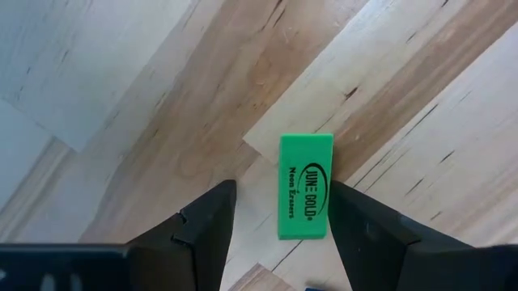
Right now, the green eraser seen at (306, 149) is 24 millimetres from the gripper tips.
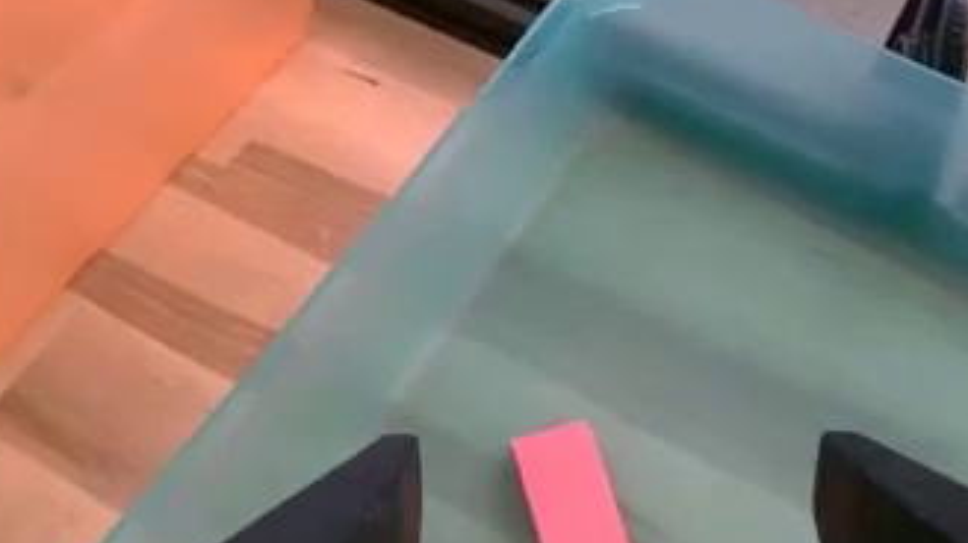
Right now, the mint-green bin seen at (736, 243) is 193 millimetres from the gripper tips.
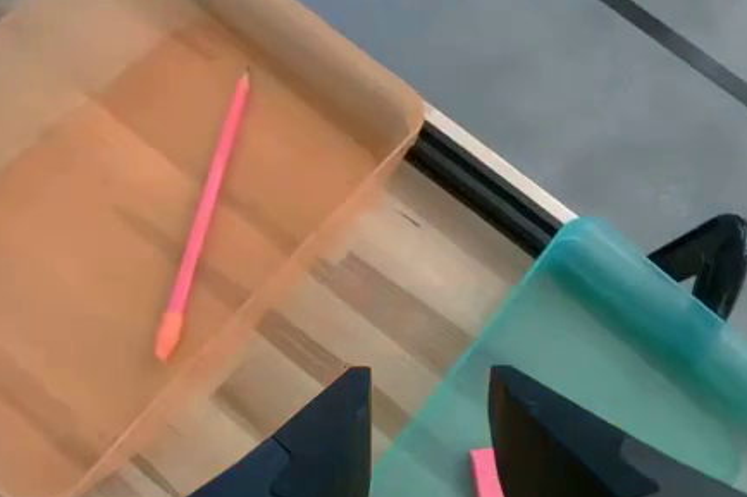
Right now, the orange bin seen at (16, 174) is 311 millimetres from the gripper tips.
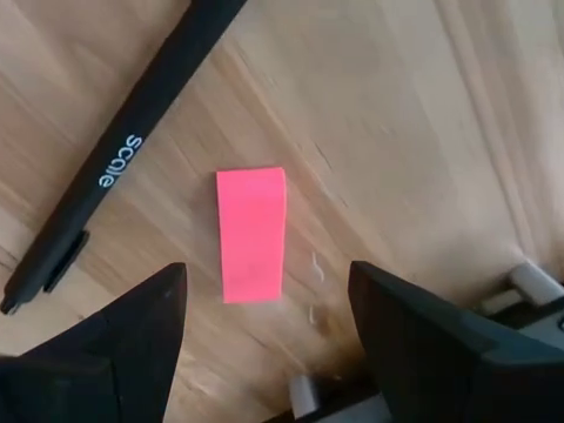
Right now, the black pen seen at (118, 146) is 56 millimetres from the gripper tips.
